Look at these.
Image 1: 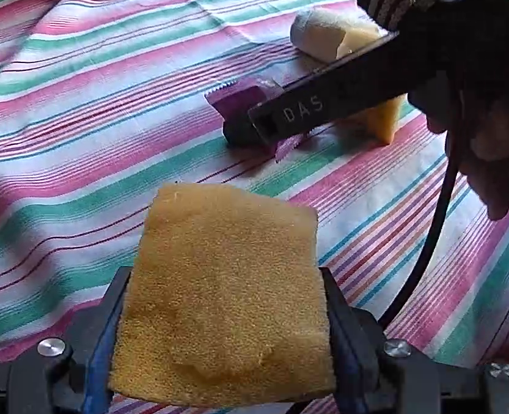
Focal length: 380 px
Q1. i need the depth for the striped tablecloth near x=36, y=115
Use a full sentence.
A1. The camera is separated from the striped tablecloth near x=36, y=115 by 22 cm.

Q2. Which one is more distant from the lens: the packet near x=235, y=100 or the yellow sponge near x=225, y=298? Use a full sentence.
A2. Measured from the camera, the farther of the packet near x=235, y=100 and the yellow sponge near x=225, y=298 is the packet.

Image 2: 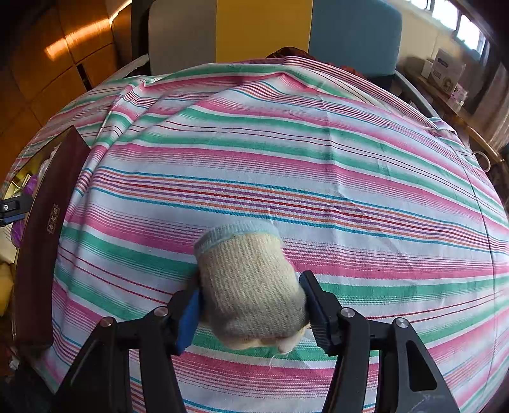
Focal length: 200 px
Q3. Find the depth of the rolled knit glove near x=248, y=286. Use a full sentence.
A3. The distance between the lens and the rolled knit glove near x=248, y=286 is 9 cm.

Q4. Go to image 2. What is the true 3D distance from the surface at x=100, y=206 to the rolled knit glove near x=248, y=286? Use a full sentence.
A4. In the real scene, the surface at x=100, y=206 and the rolled knit glove near x=248, y=286 are separated by 16 cm, point to point.

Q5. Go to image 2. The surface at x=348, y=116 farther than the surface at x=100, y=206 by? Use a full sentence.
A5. Relative to the camera, the surface at x=348, y=116 is deeper than the surface at x=100, y=206 by 8 cm.

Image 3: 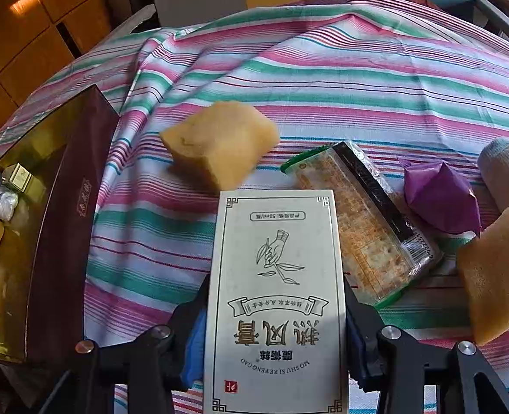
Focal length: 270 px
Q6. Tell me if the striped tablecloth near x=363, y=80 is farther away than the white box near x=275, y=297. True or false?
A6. true

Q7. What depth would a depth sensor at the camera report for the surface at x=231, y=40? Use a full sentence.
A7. From the viewpoint of this photo, the surface at x=231, y=40 is 31 cm away.

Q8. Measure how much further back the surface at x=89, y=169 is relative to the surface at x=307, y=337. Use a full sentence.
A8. Along the optical axis, the surface at x=89, y=169 lies beyond the surface at x=307, y=337 by 12 cm.

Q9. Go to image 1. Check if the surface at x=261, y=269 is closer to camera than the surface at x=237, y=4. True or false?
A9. true

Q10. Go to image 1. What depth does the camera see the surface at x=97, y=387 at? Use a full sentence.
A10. Relative to the camera, the surface at x=97, y=387 sits at a depth of 7 cm.

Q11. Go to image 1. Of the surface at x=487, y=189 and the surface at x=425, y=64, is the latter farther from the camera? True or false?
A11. false

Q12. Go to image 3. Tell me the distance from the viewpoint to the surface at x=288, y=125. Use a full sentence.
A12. Seen from the camera, the surface at x=288, y=125 lies at a depth of 21 cm.

